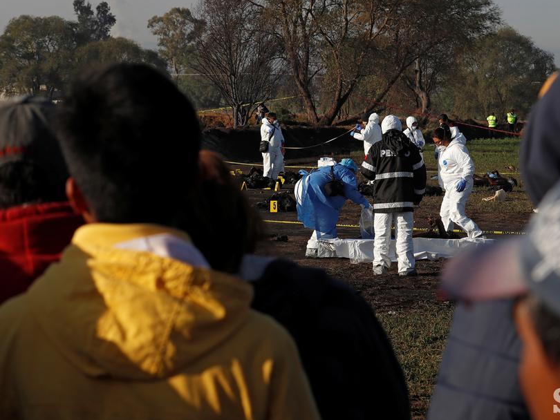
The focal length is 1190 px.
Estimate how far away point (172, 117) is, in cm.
207.7
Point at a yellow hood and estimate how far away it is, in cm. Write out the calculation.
Location: (133, 305)
Edge pixels: (29, 292), (245, 318)
Apparent span = √((245 - 29)² + (318 - 292)²) = 218 px
True span ≈ 37.5 cm
Depth = focal length × true span / apparent span = 1190 × 37.5 / 218 = 204.7 cm
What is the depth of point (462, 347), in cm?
206.6
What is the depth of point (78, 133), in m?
2.075
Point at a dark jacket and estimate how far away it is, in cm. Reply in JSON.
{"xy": [337, 349], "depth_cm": 216.2}
